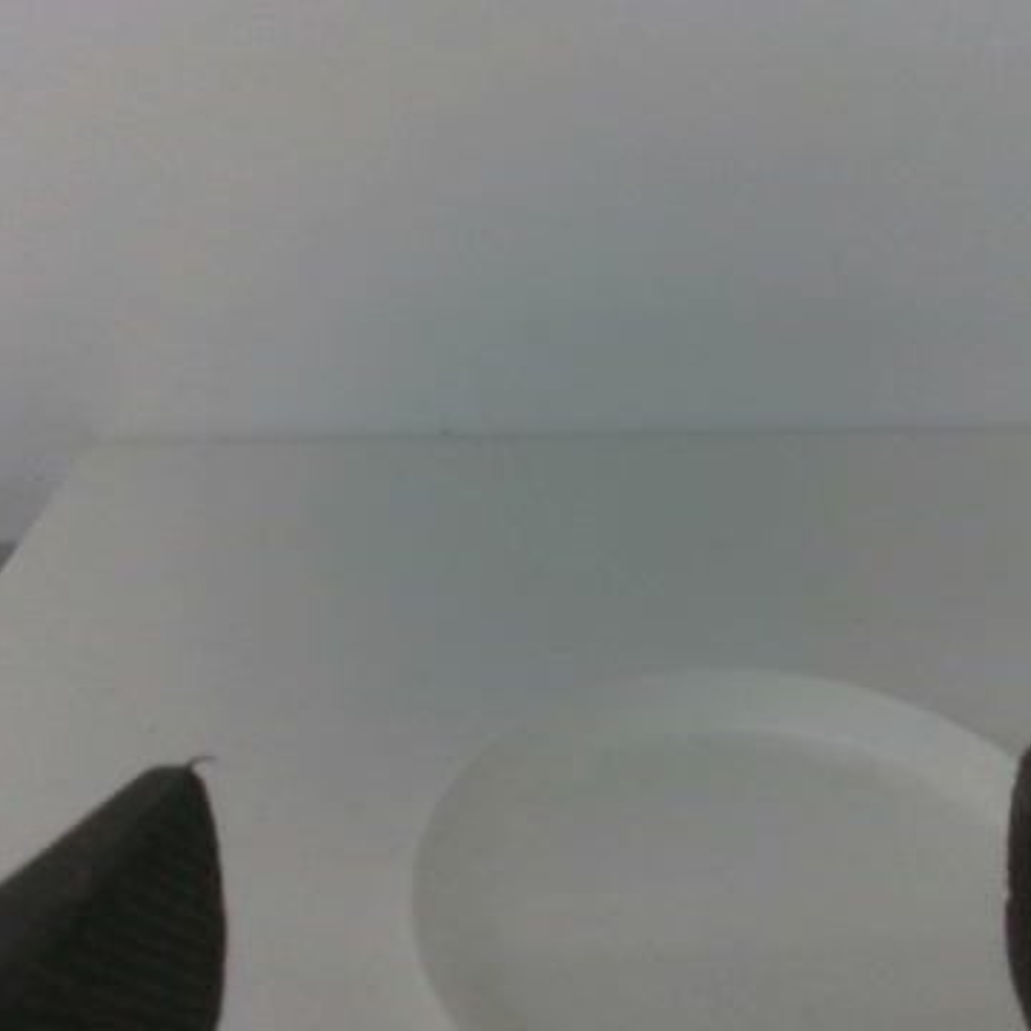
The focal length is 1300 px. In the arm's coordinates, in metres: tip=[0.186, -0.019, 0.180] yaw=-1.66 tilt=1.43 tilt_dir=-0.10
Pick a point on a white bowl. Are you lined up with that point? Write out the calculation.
White bowl: pixel (703, 843)
Spot straight below the gripper: below the image
Offset right in the image ~ 0.042 m
Offset up in the image ~ 0.201 m
Image right, in the arm's axes = (cos(yaw), sin(yaw)) = (cos(-1.66), sin(-1.66)) = (-0.089, -0.996)
Image up, in the arm's axes = (-sin(yaw), cos(yaw)) = (0.996, -0.089)
Move = offset right * image right + offset up * image up = 0.042 * (-0.089, -0.996) + 0.201 * (0.996, -0.089) = (0.196, -0.060) m
Goal = tip + move = (0.186, -0.019) + (0.196, -0.060) = (0.382, -0.079) m
Distance to move = sqrt(0.196**2 + (-0.060)**2) = 0.205 m
Lined up (within 0.02 m)? 0.205 >= 0.02, so no
